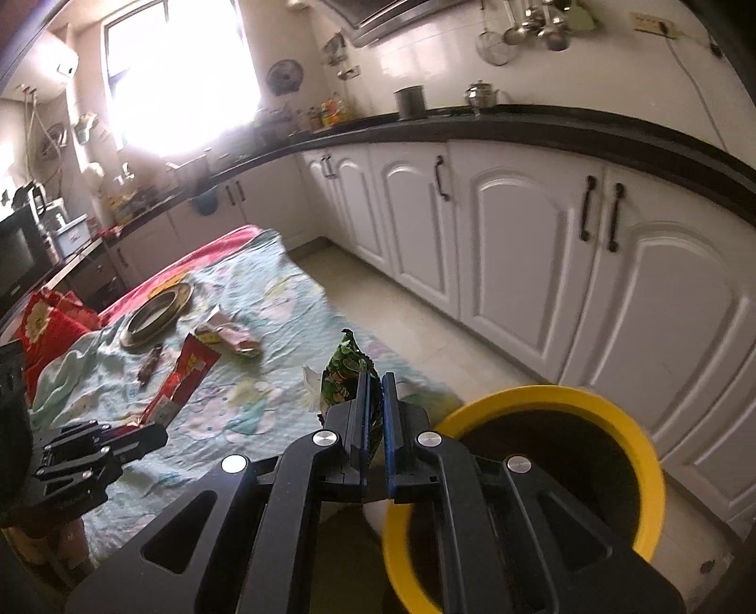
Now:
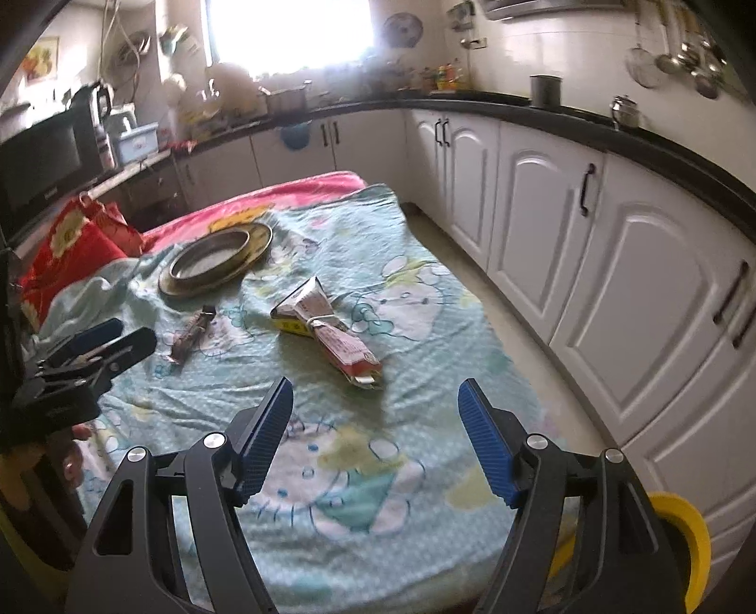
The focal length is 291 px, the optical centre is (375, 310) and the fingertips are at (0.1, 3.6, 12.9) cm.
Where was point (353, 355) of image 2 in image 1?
[239, 339]
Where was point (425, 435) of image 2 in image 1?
[286, 373]
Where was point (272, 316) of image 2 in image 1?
[195, 334]
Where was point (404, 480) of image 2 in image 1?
[272, 399]
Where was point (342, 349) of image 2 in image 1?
[233, 338]
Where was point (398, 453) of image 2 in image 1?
[269, 386]
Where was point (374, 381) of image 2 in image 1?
[253, 351]
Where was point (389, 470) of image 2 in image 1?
[264, 396]
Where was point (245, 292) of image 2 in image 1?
[179, 329]
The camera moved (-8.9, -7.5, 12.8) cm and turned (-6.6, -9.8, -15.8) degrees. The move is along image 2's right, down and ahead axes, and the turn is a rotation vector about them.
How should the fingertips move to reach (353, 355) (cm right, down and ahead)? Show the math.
In image 1: (239, 339)
Lens distortion: small
Without the rotation = (239, 339) rotated by (6.6, 9.8, 15.8) degrees = (297, 276)
Parallax in y = 276 - 355 = -79 px
Pixels from centre = 276 - 310 = -34 px
Depth = (focal length * move down - pixels from centre * move ahead) / parallax = (291 * (-7.5) - (-34) * 12.8) / (-79) = (-2182.5 - (-435.2)) / (-79) = -1747.3 / (-79) = 22.1 cm
Right of the camera = (x - centre x) * depth / focal length = (353 - 375) * 22.1 / 291 = -1.7 cm
Down from the camera = (y - centre y) * depth / focal length = (355 - 310) * 22.1 / 291 = 3.4 cm
From the fingertips = (right, down, depth) - fingertips = (-1.7, 3.4, 22.1) - (0.1, 3.6, 12.9) = (-1.8, -0.2, 9.2) cm
Would the fingertips close on that exact spot? no
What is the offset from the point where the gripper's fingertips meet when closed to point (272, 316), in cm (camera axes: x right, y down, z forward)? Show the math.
In image 1: (195, 334)
Lens distortion: too large to triangulate
Depth ≈ 25.8 cm
Right of the camera ≈ -9.6 cm
Down from the camera ≈ 0.5 cm
From the fingertips = (right, down, depth) - fingertips = (-9.6, 0.5, 25.8) - (0.1, 3.6, 12.9) = (-9.7, -3.1, 12.9) cm
Would the fingertips close on that exact spot? no
